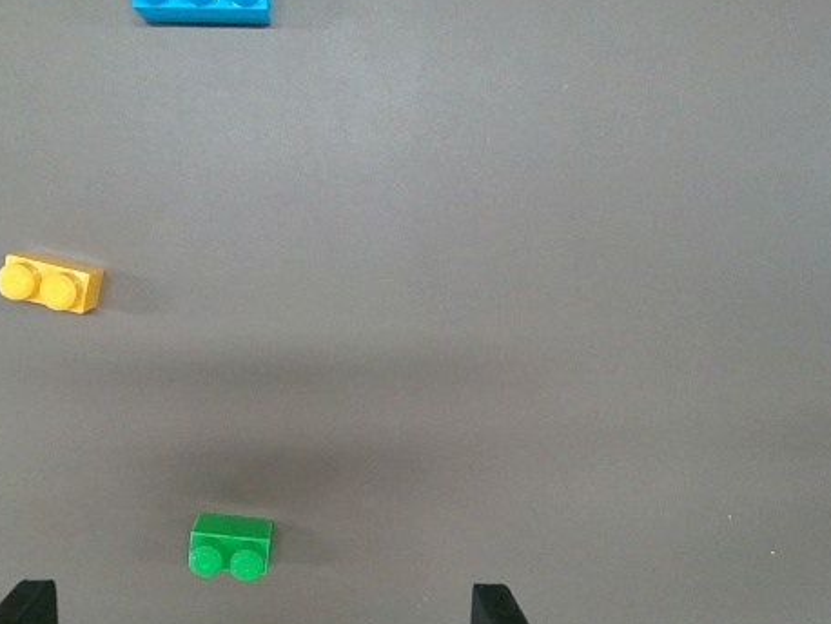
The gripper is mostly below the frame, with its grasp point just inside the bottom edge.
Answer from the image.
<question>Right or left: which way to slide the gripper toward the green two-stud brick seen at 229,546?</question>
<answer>It's left for the green two-stud brick seen at 229,546.</answer>
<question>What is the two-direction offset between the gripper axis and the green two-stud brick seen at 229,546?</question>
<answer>The alignment correction needed for the green two-stud brick seen at 229,546 in the end effector's frame is 55 mm left and 138 mm down.</answer>
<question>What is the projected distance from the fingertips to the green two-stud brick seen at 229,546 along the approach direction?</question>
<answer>The green two-stud brick seen at 229,546 is 377 mm ahead.</answer>
